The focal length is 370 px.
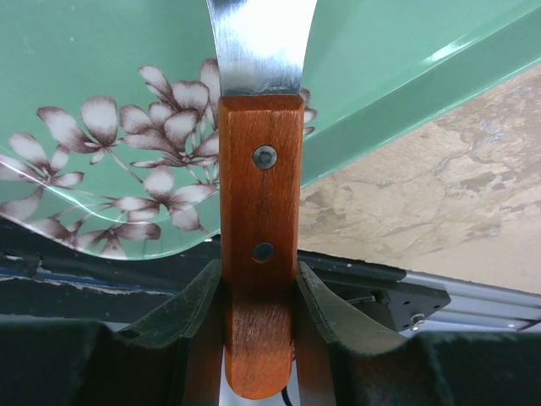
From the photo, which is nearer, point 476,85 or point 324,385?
point 324,385

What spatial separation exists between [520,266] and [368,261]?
6.33 inches

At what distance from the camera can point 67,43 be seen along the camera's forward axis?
0.125 meters

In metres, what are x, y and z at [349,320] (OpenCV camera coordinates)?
(0.018, 0.027, 0.084)

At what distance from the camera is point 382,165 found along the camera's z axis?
203 millimetres

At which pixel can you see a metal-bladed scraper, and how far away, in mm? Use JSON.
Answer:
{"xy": [262, 42], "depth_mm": 90}

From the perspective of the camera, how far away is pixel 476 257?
304 millimetres

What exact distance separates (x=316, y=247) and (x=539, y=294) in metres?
0.304

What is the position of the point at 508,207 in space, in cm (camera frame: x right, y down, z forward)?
(16.5, 0.3, 25.5)

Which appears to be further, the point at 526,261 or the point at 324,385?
the point at 526,261

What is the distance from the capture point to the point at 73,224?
18.1cm

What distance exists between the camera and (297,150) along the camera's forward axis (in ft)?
0.323

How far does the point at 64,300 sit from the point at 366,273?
8.57 inches

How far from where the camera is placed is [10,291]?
8.71 inches

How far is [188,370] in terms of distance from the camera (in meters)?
0.064

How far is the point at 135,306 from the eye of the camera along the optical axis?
0.847 ft

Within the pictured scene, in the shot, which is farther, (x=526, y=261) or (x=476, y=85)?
(x=526, y=261)

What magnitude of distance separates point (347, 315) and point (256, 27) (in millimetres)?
73
